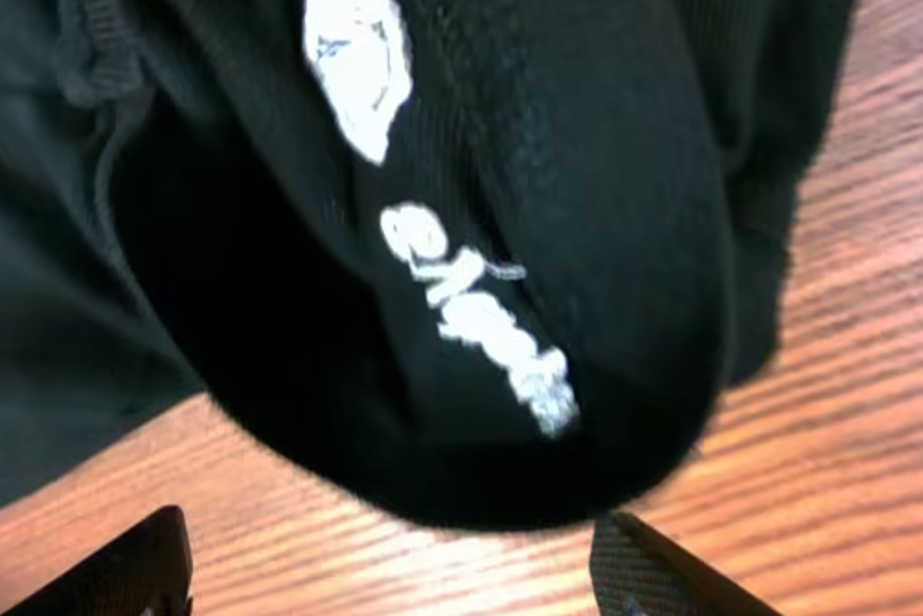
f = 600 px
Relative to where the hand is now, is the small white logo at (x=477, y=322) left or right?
right
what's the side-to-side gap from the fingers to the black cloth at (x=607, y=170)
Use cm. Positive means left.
-3.1
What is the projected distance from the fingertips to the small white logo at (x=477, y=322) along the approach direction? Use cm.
2.4
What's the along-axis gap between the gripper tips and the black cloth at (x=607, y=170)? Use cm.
2.1
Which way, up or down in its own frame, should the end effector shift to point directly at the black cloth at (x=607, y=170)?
up
